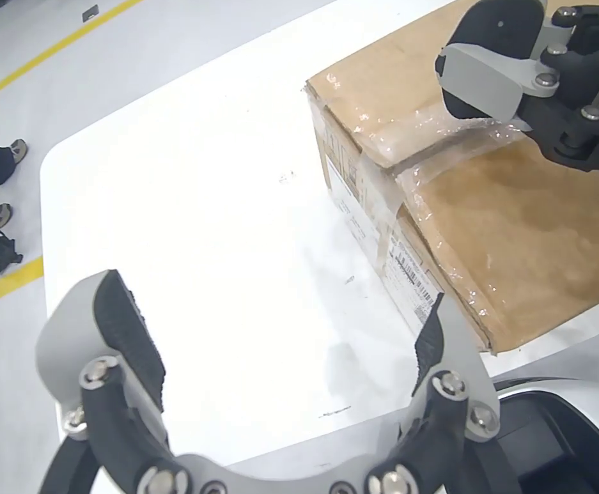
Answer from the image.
- point x=46, y=424 distance from lens: 97 cm.
- point x=137, y=477 distance from lens: 6 cm.
- depth at point x=323, y=234: 39 cm.
- nearer to lens (point x=102, y=82 / point x=4, y=369): Point x=4, y=369.
- far object point x=63, y=209 vs point x=229, y=461: Point x=63, y=209.
